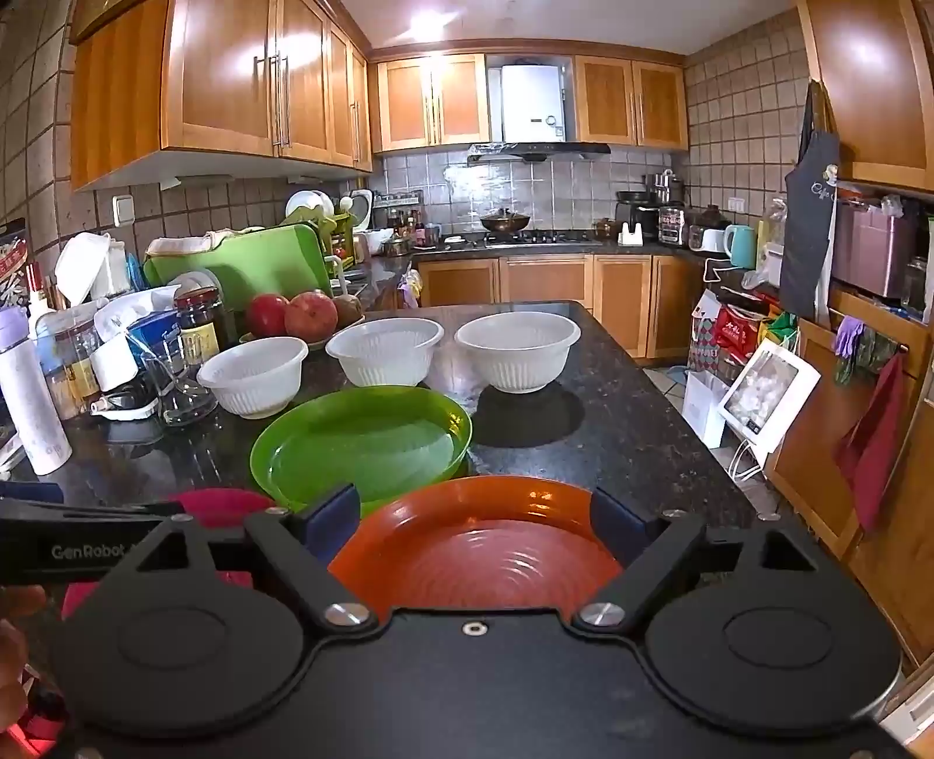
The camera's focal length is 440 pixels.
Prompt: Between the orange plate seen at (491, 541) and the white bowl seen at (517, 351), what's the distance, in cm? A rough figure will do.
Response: 19

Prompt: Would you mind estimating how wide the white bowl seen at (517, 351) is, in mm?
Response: 93

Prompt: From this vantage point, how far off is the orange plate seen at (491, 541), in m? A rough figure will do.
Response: 0.25

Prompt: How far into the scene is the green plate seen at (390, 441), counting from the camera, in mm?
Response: 359

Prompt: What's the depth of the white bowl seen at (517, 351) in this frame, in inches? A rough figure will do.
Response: 15

